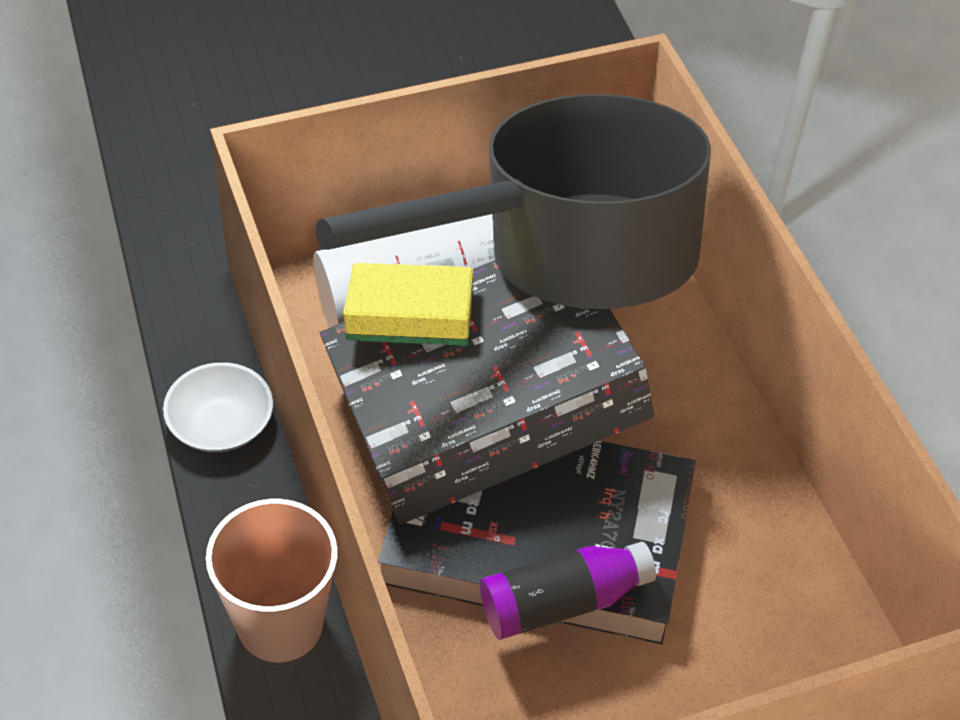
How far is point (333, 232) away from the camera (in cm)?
109.1

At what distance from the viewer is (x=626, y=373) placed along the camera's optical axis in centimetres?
120.0

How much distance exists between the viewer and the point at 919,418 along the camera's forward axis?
2211mm

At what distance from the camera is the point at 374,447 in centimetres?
120.2

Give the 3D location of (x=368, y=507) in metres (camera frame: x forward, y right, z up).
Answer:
(1.276, -0.089, -0.117)

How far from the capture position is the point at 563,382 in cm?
120.7

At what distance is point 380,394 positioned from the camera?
1234 mm

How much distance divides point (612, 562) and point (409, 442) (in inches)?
6.87

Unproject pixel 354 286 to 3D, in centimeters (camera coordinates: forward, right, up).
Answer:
(124.6, -9.7, 5.7)

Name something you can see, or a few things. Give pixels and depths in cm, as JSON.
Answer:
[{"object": "sponge", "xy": [409, 303], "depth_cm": 123.2}, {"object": "cup", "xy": [274, 574], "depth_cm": 121.5}]

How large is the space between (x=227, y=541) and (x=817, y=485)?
1.561 ft

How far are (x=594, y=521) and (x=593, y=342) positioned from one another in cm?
13.8

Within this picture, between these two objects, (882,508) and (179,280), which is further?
(179,280)

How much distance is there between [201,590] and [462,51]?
654mm

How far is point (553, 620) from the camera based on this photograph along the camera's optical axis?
1.159 meters

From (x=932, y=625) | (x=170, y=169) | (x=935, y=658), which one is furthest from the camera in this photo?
(x=170, y=169)

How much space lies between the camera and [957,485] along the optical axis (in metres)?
2.144

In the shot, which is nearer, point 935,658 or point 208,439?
point 935,658
